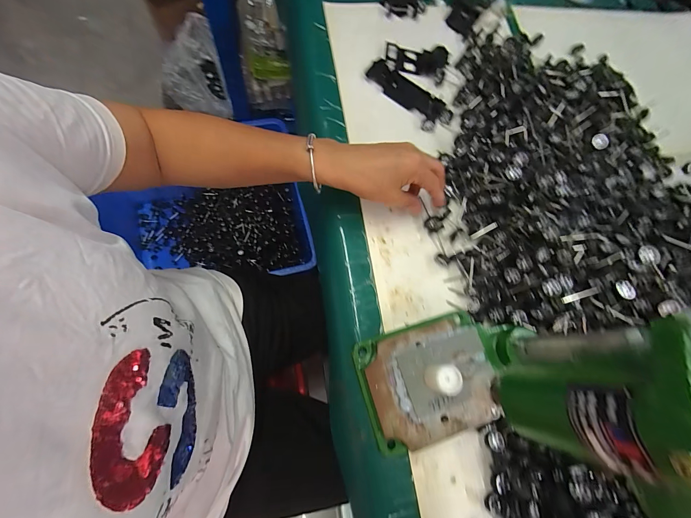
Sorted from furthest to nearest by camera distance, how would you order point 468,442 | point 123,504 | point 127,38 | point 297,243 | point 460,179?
point 127,38
point 297,243
point 460,179
point 468,442
point 123,504

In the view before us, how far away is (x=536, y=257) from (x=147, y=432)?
40.4cm

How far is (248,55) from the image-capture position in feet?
2.67

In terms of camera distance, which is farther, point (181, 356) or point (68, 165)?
point (181, 356)

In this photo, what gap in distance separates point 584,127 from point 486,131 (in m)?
0.16

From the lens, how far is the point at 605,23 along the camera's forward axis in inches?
22.30

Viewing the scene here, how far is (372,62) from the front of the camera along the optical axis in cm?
45.8

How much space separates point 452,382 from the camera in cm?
28.7

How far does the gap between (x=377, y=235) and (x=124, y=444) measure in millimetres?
306

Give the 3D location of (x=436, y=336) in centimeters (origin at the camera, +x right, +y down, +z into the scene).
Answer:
(9.7, 8.3, 33.4)

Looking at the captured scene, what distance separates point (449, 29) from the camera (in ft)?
1.65

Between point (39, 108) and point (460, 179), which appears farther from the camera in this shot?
point (460, 179)

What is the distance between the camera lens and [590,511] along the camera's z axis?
0.29 m

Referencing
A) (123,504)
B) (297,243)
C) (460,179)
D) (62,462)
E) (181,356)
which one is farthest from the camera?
(297,243)

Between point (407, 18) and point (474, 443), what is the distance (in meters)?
0.61

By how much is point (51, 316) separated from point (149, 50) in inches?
62.16

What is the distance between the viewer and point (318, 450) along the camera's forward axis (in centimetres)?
50.8

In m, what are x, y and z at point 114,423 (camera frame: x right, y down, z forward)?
(-0.147, 0.105, 0.198)

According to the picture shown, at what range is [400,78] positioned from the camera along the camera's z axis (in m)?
0.47

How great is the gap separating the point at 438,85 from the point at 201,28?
100.5 cm

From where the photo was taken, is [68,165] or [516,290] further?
[516,290]

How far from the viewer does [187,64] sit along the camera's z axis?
1066 millimetres

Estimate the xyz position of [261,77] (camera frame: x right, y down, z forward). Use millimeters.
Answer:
(-234, -505, 868)
